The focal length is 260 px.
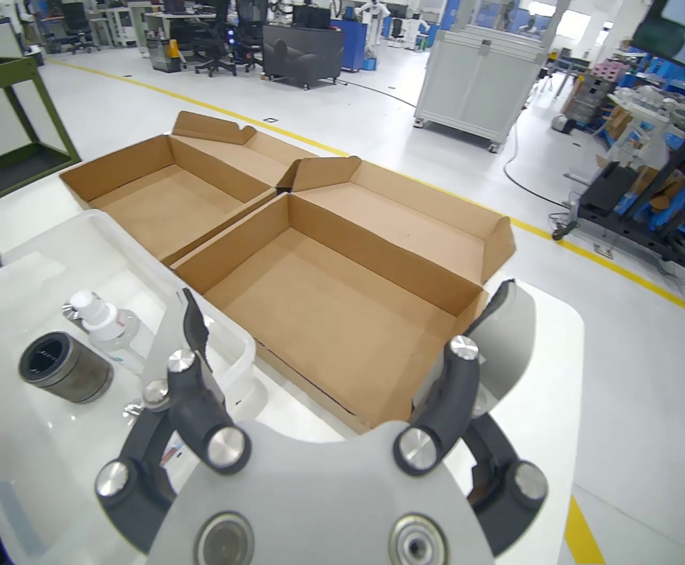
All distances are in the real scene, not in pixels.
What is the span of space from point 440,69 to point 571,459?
2720 millimetres

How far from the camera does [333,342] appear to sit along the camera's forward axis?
32.4 centimetres

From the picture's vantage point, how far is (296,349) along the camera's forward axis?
314 millimetres

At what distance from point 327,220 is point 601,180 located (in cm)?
200.9

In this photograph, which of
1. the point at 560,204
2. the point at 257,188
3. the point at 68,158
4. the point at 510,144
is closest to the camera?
the point at 257,188

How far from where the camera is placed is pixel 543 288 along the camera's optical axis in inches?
49.04

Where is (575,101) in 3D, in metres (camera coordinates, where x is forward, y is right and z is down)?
(3.378, 3.565, -2.483)

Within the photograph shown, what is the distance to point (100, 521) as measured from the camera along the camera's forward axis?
7.78 inches

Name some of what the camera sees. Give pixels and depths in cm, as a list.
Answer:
- bottle [111,329]: 20.4 cm
- bearing sleeve [63,369]: 21.8 cm

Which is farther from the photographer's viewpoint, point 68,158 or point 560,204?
point 560,204

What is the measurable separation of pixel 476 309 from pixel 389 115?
3.01m

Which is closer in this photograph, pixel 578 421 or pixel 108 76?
pixel 578 421

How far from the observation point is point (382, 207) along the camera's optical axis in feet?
1.54

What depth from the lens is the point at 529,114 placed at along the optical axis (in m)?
3.53

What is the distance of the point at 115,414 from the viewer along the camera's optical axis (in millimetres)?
255

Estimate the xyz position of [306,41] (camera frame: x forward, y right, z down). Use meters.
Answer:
(2.808, -0.305, -2.634)

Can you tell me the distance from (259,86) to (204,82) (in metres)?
0.70

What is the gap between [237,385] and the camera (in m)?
0.22
